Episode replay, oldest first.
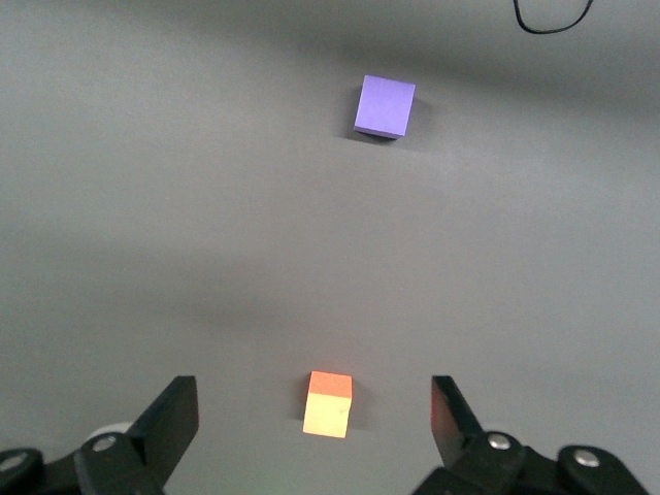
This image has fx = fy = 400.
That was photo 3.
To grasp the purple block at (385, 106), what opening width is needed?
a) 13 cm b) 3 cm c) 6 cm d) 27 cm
c)
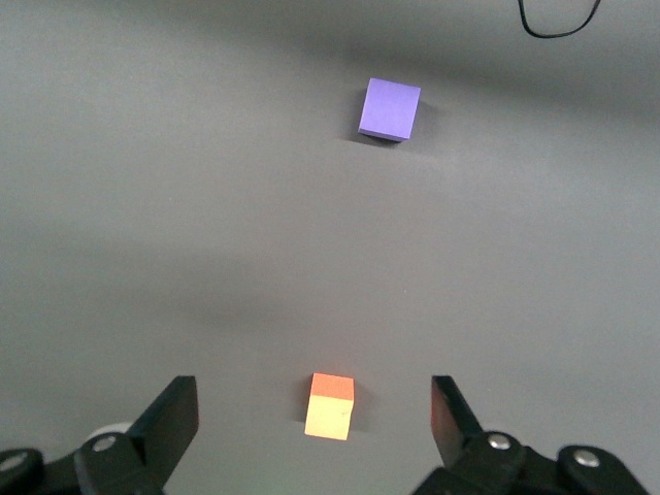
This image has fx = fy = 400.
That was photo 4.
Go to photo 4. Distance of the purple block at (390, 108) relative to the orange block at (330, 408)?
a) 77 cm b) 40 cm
b)
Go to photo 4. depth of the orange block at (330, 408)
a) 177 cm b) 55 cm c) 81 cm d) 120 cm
b)
